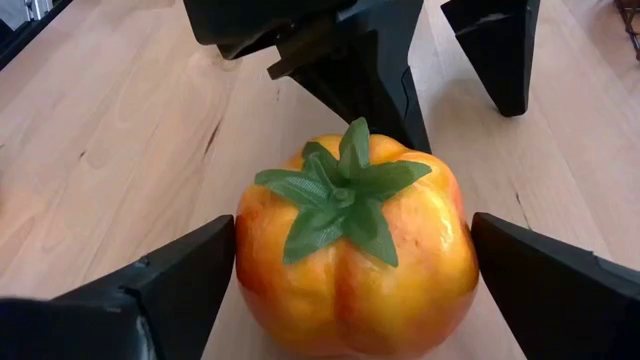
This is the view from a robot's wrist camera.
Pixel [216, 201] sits 0.18 m from the camera.
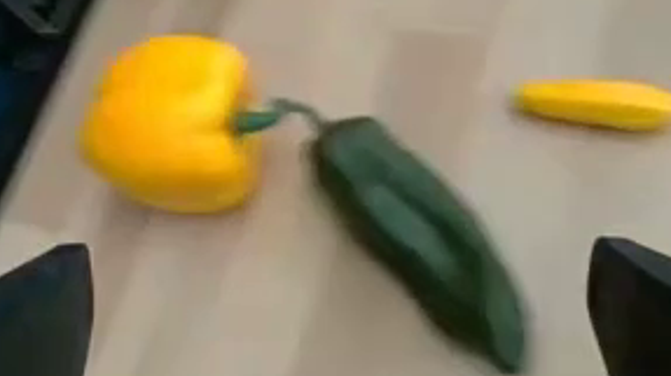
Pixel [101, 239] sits 0.37 m from the camera.
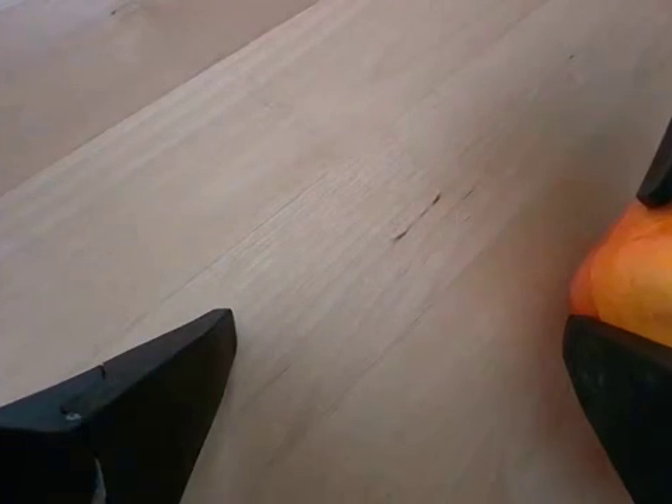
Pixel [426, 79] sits 0.15 m from the camera.
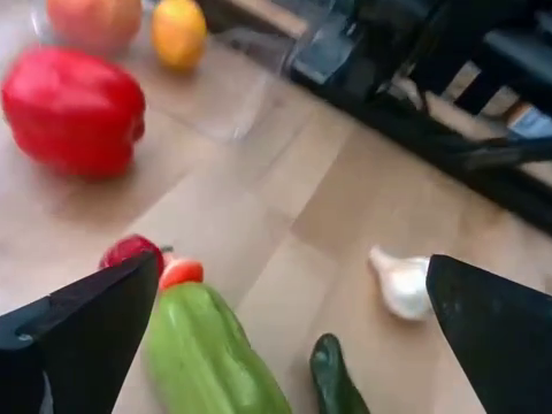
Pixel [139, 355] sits 0.20 m from the camera.
